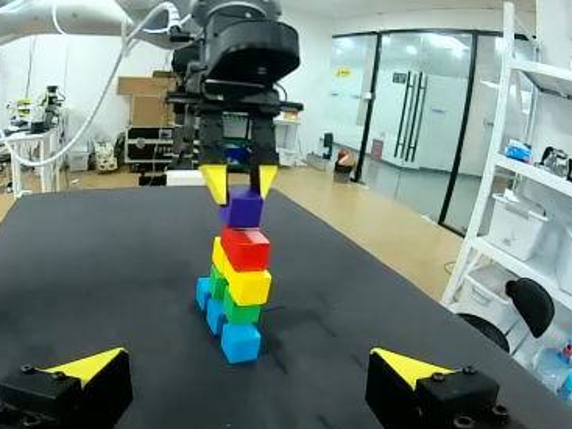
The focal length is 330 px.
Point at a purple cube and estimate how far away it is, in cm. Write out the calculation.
Pixel: (242, 214)
Edges: (238, 229), (244, 187)
Size in the image = sqrt((244 - 238)^2 + (229 - 187)^2) = 42 px
Real size: about 3.9 cm
Distance from the camera = focal length * real size / size in the image = 330 * 3.9 / 42 = 30.6 cm
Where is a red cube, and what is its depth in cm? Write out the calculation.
Pixel: (245, 245)
Edges: (245, 230), (245, 270)
Size in the image = 270 - 230 = 40 px
Real size: about 3.8 cm
Distance from the camera = focal length * real size / size in the image = 330 * 3.8 / 40 = 31.4 cm
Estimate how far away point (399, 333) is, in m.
0.385
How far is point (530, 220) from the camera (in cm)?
108.3
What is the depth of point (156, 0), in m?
0.287
